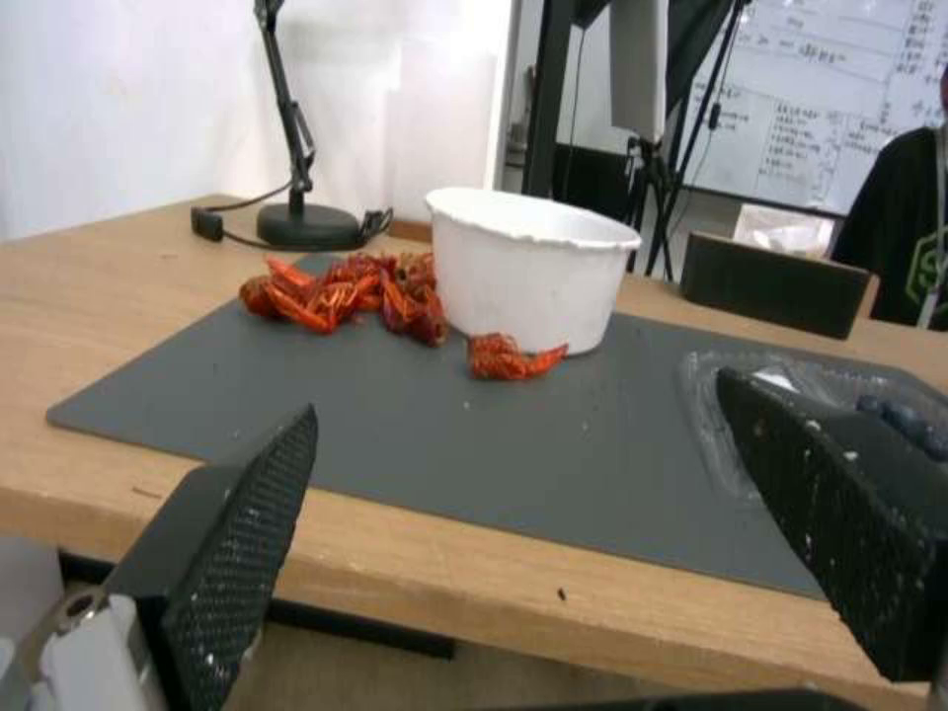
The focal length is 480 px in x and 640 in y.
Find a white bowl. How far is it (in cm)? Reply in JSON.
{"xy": [530, 266], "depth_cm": 41.9}
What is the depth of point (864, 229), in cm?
164.3
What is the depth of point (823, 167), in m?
2.374
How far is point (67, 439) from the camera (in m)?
0.275
